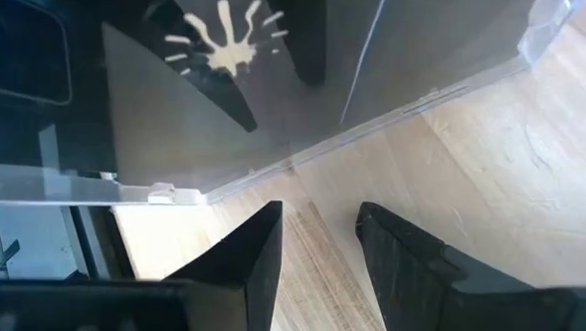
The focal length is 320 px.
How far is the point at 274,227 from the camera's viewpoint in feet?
0.293

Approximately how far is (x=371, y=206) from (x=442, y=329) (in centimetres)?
4.8

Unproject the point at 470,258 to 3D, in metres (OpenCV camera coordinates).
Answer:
(0.039, 0.020, 0.070)

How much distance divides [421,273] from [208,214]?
0.303 feet

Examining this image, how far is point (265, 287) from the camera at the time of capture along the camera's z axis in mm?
80

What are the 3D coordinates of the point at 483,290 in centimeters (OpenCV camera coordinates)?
(3.4, 2.2, 5.7)

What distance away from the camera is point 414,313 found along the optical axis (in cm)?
7.3

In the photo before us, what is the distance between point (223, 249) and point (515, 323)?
0.179 ft

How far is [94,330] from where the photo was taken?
35 mm

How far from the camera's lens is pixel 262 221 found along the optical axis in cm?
9.0

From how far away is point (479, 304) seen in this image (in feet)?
0.170

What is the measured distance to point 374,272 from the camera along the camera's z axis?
96mm

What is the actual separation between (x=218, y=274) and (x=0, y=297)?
0.109ft

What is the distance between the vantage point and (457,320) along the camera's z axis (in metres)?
0.058

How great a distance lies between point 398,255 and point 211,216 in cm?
8.2

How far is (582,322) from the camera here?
0.036 metres

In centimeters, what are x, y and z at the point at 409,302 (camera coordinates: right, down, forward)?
(2.7, 3.2, 7.5)
